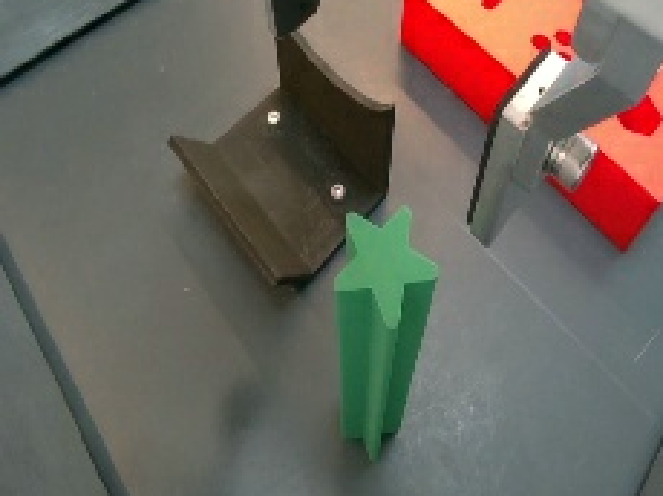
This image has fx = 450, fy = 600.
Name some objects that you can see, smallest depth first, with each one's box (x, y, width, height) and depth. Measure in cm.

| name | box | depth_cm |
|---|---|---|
| green star-shaped prism | [334, 208, 104, 251] | 14.5 |
| black plastic bracket | [170, 35, 225, 250] | 34.0 |

